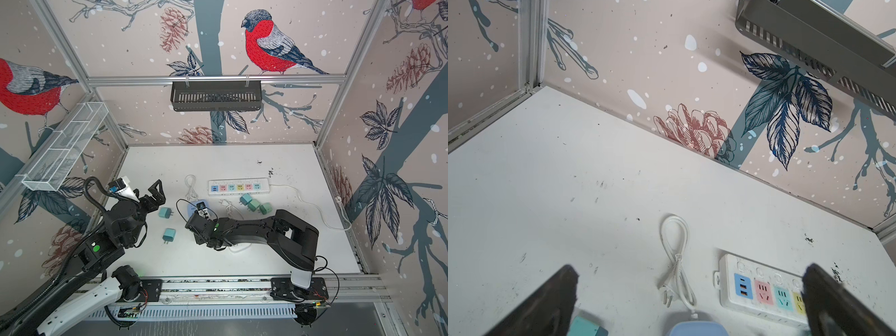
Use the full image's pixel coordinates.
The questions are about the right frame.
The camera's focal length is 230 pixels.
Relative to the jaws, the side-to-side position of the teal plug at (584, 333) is 12.0 cm to the left.
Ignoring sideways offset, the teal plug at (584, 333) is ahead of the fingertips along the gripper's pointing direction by 8.7 cm.
